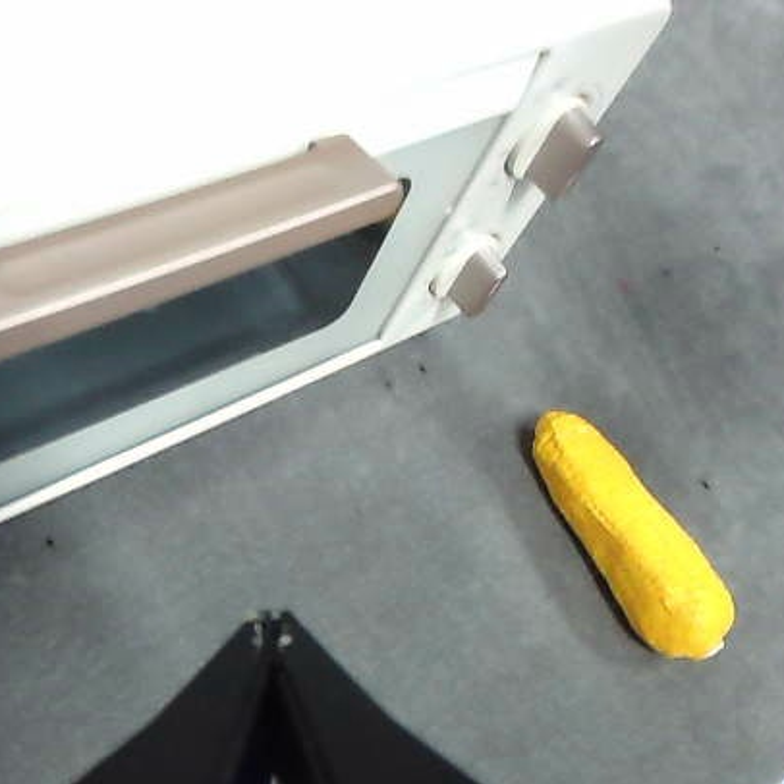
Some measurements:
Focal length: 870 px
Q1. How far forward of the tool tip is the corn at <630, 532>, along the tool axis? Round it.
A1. about 26 centimetres

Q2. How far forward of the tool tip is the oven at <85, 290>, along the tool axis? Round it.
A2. about 10 centimetres

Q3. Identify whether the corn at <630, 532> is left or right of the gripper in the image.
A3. right

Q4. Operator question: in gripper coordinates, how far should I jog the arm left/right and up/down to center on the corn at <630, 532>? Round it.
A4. right by 16 centimetres; down by 10 centimetres

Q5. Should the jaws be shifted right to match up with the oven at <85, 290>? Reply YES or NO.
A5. NO

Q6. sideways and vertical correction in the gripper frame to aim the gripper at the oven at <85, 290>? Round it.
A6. left by 4 centimetres; up by 4 centimetres

